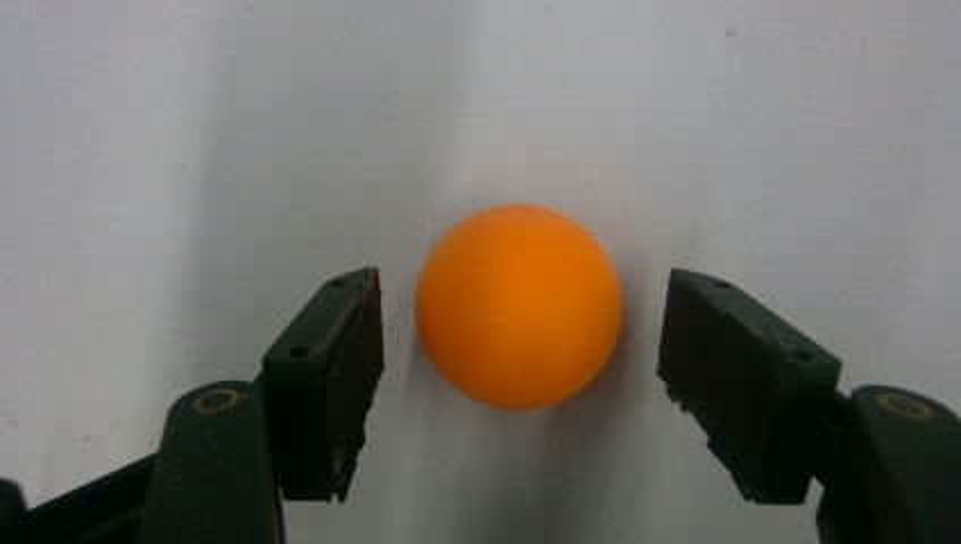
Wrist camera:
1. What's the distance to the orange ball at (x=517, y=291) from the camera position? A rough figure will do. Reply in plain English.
I'd estimate 9 centimeters.
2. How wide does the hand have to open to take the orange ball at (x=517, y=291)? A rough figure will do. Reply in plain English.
Close to 4 centimeters.
